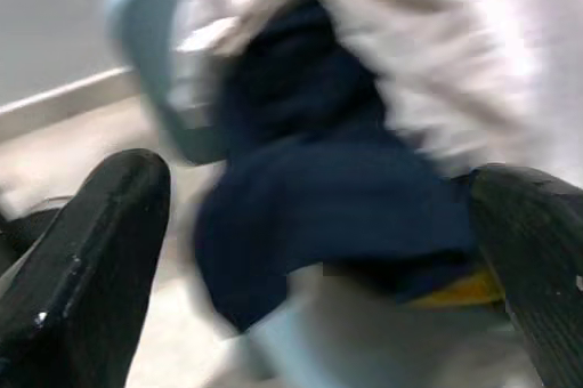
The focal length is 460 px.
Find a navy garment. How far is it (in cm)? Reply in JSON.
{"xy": [321, 185], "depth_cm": 22.3}
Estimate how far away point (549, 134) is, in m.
0.191
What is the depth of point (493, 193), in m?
0.091
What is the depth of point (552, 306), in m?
0.072
